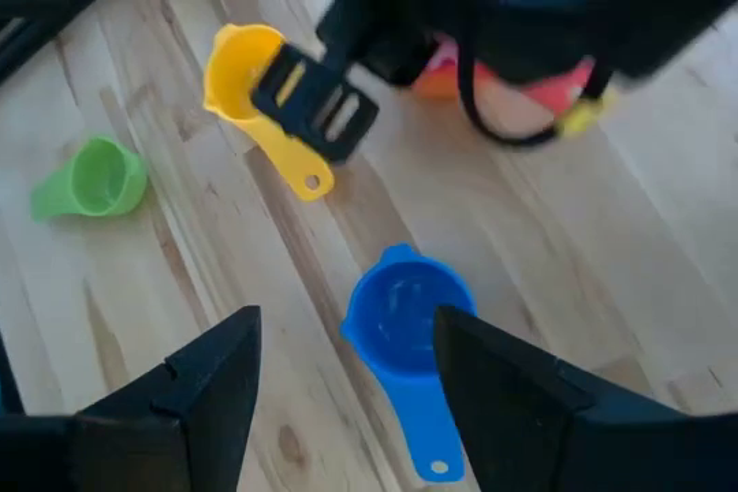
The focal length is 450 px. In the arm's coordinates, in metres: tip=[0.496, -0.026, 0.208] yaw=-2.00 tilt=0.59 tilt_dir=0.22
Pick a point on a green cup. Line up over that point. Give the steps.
Green cup: at (93, 189)
Going straight down, the gripper lands at: (443, 304)
Offset right in the image ≈ -0.292 m
Offset up in the image ≈ 0.098 m
Image right, in the arm's axes = (cos(yaw), sin(yaw)) = (cos(-2.00), sin(-2.00)) = (-0.416, -0.909)
Image up, in the arm's axes = (-sin(yaw), cos(yaw)) = (0.909, -0.416)
Move = offset right × image right + offset up × image up = -0.292 × (-0.416, -0.909) + 0.098 × (0.909, -0.416) = (0.211, 0.225) m
New position = tip + move = (0.496, -0.026) + (0.211, 0.225) = (0.707, 0.199) m
Length of the move = √(0.211² + 0.225²) = 0.308 m
Lined up already (within 0.02 m)? 0.308 ≥ 0.02, so no
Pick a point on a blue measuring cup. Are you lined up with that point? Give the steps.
Blue measuring cup: at (409, 284)
Going straight down, the gripper lands at: (443, 304)
Offset right in the image ≈ -0.021 m
Offset up in the image ≈ 0.013 m
Image right, in the arm's axes = (cos(yaw), sin(yaw)) = (cos(-2.00), sin(-2.00)) = (-0.416, -0.909)
Image up, in the arm's axes = (-sin(yaw), cos(yaw)) = (0.909, -0.416)
Move = offset right × image right + offset up × image up = -0.021 × (-0.416, -0.909) + 0.013 × (0.909, -0.416) = (0.021, 0.014) m
New position = tip + move = (0.496, -0.026) + (0.021, 0.014) = (0.517, -0.012) m
Length of the move = √(0.021² + 0.014²) = 0.025 m
Lined up (within 0.02 m)? 0.025 ≥ 0.02, so no
